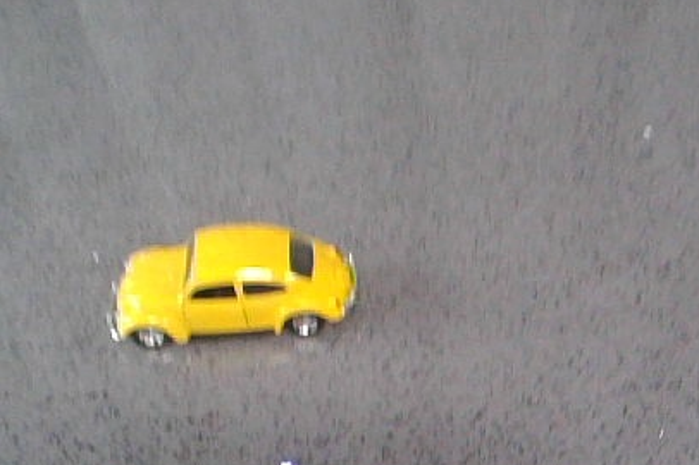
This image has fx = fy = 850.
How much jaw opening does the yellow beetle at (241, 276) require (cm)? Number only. 4.8
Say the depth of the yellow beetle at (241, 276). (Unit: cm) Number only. 36.5
